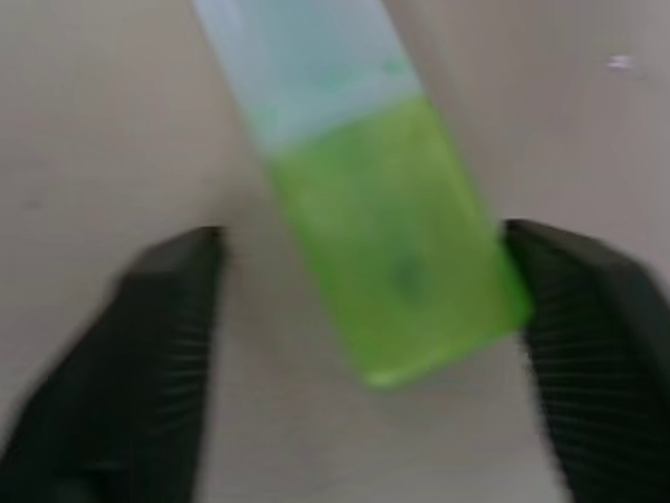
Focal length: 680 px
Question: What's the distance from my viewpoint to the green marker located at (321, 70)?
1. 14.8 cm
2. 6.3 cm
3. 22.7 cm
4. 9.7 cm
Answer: 4. 9.7 cm

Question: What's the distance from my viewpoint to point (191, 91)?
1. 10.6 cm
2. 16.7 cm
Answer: 1. 10.6 cm

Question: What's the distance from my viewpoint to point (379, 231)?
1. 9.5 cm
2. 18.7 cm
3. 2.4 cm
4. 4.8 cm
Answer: 1. 9.5 cm

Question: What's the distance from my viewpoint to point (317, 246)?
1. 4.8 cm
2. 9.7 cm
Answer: 2. 9.7 cm

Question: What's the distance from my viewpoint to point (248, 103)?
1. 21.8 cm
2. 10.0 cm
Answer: 2. 10.0 cm

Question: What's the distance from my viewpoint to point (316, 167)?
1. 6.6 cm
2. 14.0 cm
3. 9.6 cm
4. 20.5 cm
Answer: 3. 9.6 cm

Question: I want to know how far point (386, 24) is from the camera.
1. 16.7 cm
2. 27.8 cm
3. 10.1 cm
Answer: 3. 10.1 cm

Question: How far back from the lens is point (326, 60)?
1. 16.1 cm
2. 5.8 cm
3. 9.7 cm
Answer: 3. 9.7 cm

